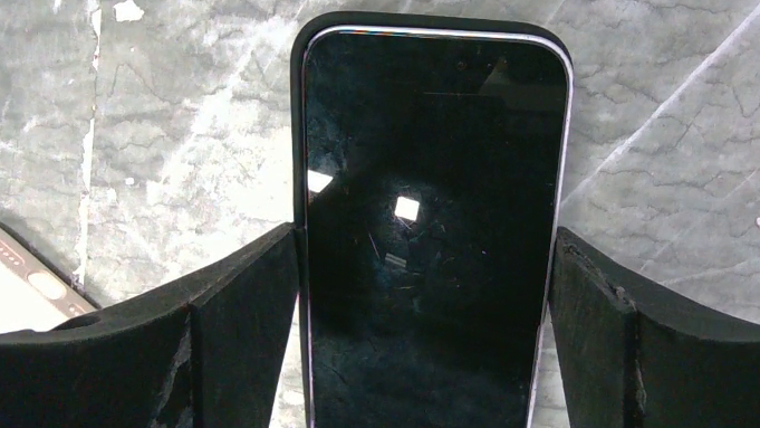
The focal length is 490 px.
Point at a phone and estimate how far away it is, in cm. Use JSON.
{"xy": [432, 222], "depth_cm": 13.6}
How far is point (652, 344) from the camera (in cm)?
7.3
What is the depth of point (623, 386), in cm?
8.4
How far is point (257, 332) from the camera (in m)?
0.111
